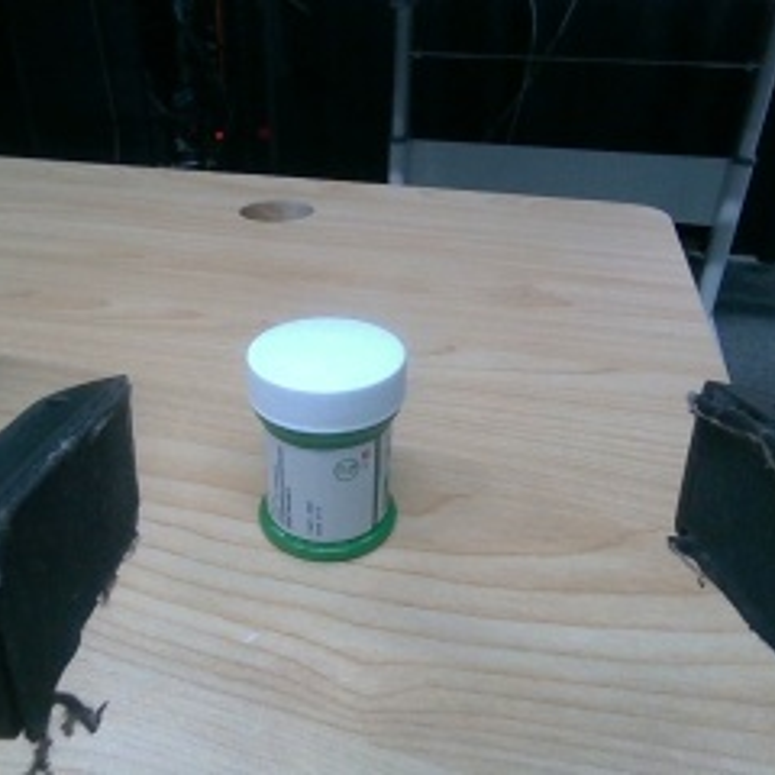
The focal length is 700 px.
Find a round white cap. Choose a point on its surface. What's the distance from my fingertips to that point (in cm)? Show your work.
Where the fingertips would meet: at (392, 441), depth ≈ 11.2 cm
Round white cap: at (327, 363), depth ≈ 16.9 cm
Ahead = object depth - fingertip depth = 16.9 - 11.2 = 5.7 cm
Right of the fingertips ≈ -1.1 cm
Down from the fingertips ≈ -1.5 cm
Distance = √(ahead² + right² + down²) = √(5.7² + (-1.1)² + (-1.5)²) = 6.0 cm
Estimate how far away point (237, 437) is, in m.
0.236
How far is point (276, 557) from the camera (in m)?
0.188
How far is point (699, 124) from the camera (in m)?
1.781
